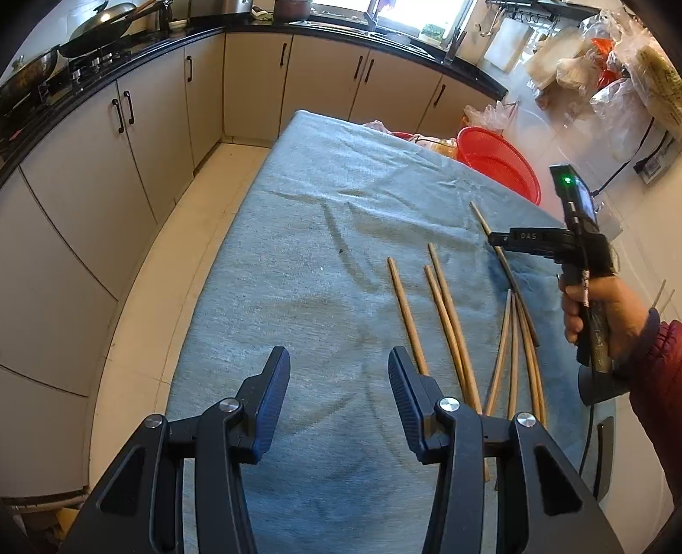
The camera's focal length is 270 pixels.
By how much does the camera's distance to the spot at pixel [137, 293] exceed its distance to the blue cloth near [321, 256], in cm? around 58.6cm
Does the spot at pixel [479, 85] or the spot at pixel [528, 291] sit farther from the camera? the spot at pixel [479, 85]
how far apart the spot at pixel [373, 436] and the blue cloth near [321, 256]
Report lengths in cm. around 16.9cm
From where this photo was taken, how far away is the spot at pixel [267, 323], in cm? around 21.0cm
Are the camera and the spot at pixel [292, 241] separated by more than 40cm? nope
